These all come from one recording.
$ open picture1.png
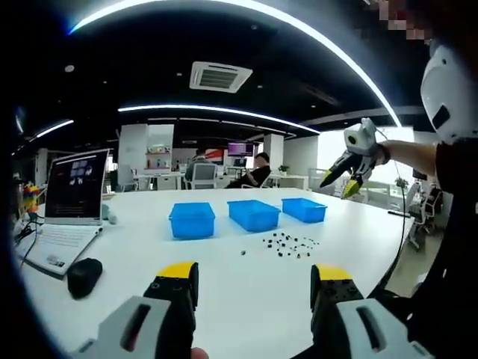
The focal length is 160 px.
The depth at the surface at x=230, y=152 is three hundred fifty-seven centimetres.
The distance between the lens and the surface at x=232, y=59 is one hundred sixty-nine centimetres.
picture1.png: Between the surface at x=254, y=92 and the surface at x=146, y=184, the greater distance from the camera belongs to the surface at x=146, y=184.
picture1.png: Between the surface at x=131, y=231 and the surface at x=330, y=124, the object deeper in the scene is the surface at x=330, y=124.
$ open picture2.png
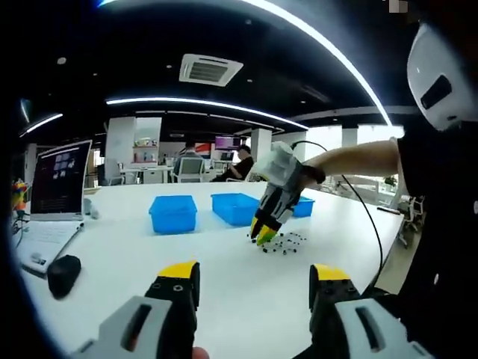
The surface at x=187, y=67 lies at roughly one hundred seventy centimetres from the camera.
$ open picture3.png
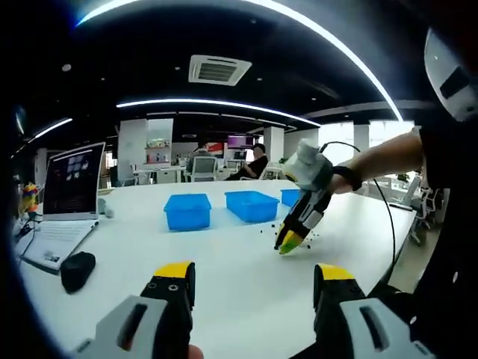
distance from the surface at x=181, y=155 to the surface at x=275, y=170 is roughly three hundred centimetres
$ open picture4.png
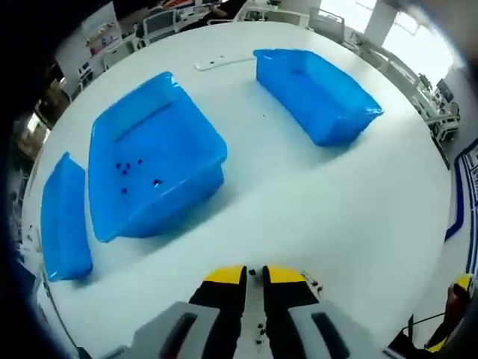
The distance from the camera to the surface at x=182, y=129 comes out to sixteen centimetres.
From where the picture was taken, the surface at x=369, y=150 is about seventeen centimetres away.
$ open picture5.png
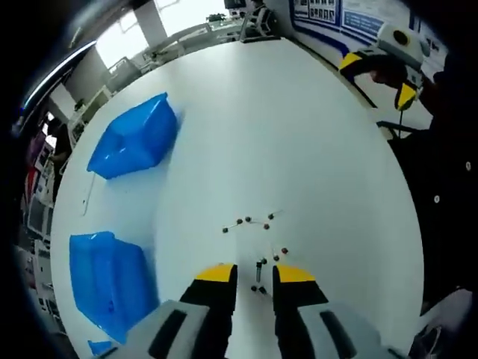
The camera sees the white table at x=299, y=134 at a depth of eighteen centimetres.
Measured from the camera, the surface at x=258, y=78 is twenty-five centimetres away.
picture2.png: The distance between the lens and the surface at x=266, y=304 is sixteen centimetres.
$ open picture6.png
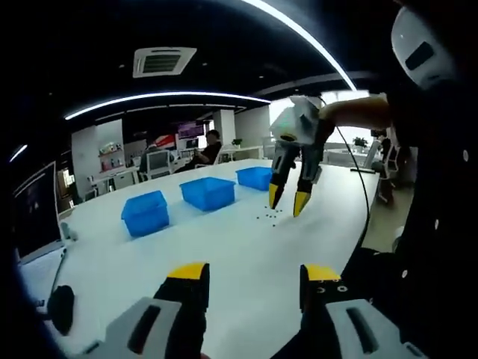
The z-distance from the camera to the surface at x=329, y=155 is two hundred three centimetres.
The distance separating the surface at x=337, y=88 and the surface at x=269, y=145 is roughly three hundred forty-five centimetres.
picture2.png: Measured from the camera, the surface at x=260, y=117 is four hundred fifty-six centimetres away.
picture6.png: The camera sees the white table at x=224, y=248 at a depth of twenty-five centimetres.
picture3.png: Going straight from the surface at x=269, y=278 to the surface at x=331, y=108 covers four hundred fifty centimetres.
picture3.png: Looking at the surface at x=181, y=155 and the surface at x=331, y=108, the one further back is the surface at x=181, y=155.
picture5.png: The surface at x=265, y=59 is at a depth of thirty centimetres.
